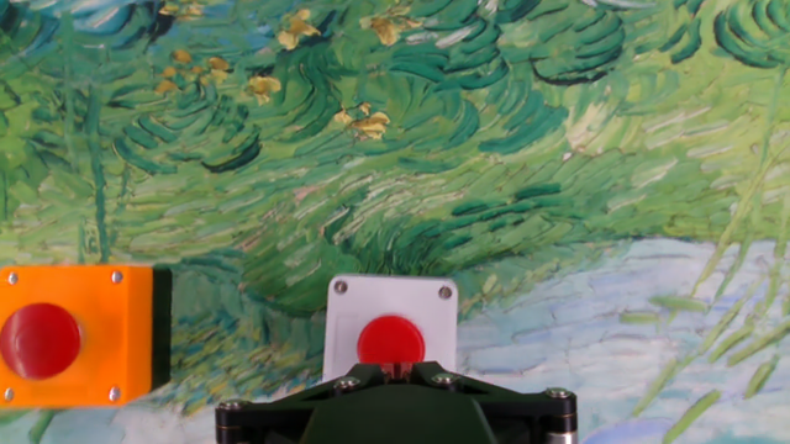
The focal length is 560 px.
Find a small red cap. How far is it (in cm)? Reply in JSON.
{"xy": [40, 333], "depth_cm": 28.7}
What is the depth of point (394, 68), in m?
0.388
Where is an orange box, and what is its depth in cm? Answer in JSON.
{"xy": [105, 297], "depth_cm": 30.9}
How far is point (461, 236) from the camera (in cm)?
37.9
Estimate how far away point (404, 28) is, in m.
0.390
